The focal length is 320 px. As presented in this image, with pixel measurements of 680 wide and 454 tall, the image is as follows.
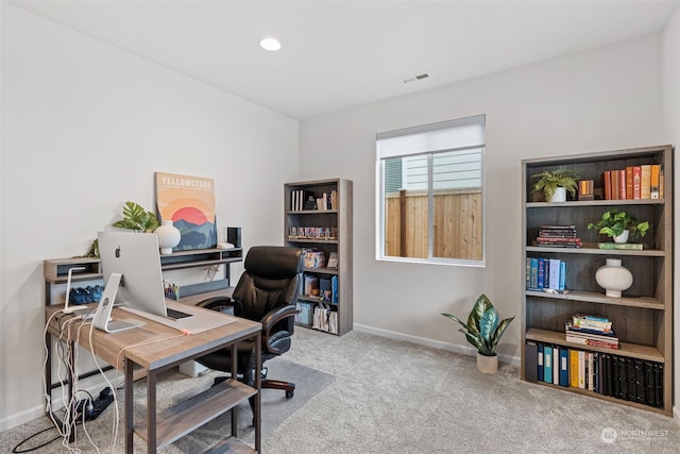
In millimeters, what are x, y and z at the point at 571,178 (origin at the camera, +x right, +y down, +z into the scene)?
(1805, -382, 2531)

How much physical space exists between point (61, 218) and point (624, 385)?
4156 millimetres

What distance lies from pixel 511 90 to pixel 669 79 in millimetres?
1036

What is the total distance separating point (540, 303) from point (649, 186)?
1.18m

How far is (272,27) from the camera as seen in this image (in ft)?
7.65

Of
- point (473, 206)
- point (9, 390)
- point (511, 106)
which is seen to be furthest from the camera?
point (473, 206)

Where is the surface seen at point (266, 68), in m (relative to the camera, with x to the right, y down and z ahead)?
(-0.67, -1.44, 2.95)

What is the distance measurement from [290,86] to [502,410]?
3.34 m

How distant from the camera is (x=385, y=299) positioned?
145 inches

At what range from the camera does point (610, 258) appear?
253cm

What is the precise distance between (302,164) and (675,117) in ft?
11.7

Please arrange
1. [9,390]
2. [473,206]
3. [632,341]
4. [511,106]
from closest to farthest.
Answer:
[9,390]
[632,341]
[511,106]
[473,206]

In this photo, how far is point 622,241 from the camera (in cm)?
237

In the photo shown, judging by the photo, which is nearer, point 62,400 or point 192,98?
point 62,400

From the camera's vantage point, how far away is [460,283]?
10.5 feet

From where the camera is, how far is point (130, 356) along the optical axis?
1.42 metres

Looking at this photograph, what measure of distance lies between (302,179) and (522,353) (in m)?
3.16

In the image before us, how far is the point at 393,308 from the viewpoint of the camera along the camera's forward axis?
3.62 meters

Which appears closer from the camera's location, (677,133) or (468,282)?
(677,133)

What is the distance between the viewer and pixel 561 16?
2.21 meters

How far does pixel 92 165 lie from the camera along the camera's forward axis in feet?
8.02

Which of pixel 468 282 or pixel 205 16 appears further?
pixel 468 282

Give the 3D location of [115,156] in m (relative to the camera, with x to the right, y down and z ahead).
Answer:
(-1.78, -0.56, 2.57)
